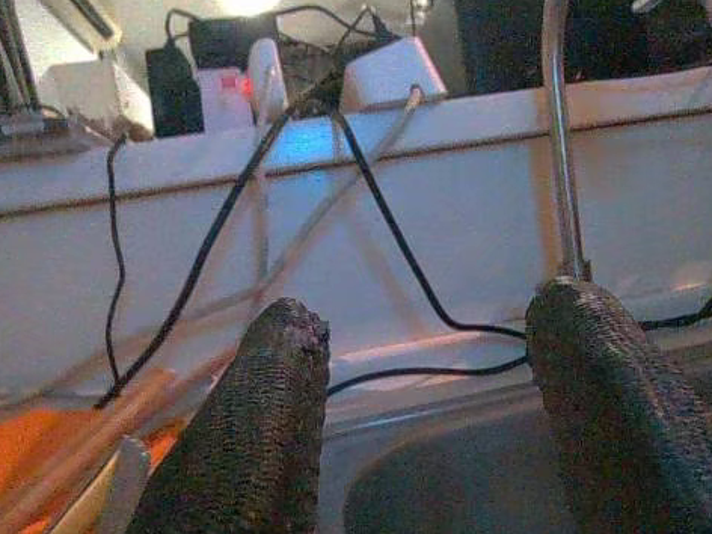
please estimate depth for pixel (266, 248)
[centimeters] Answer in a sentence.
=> In camera coordinates, pixel (266, 248) has a depth of 48 centimetres.
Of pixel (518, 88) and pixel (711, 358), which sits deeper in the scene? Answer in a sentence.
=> For pixel (518, 88) versus pixel (711, 358), the deeper object is pixel (518, 88).
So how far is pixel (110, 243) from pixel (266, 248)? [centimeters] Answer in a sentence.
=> Going straight from pixel (110, 243) to pixel (266, 248) covers 12 centimetres.
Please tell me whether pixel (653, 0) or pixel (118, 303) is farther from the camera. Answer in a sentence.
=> Comparing pixel (653, 0) with pixel (118, 303), the object at greater depth is pixel (118, 303).
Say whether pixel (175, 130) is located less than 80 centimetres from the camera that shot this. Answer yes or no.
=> Yes
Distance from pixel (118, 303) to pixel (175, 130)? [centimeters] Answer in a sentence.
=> The distance of pixel (175, 130) from pixel (118, 303) is about 16 centimetres.
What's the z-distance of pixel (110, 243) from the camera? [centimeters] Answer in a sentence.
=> The distance between the lens and pixel (110, 243) is 47 centimetres.
